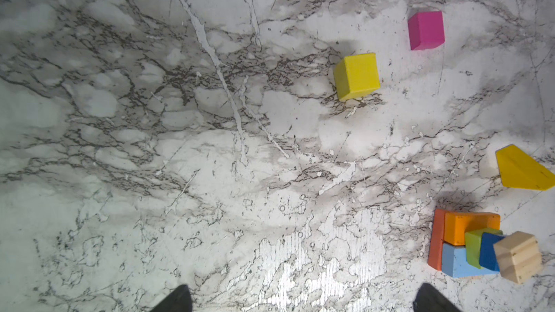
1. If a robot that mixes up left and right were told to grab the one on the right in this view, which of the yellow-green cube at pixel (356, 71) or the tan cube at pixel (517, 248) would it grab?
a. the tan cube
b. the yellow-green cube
b
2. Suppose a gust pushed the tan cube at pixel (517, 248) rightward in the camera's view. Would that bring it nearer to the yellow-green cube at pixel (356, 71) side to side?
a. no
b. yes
a
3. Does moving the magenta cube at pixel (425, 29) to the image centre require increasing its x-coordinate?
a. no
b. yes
a
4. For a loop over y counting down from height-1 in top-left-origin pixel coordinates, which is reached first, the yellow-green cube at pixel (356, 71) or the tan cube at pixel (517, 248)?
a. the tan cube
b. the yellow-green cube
a
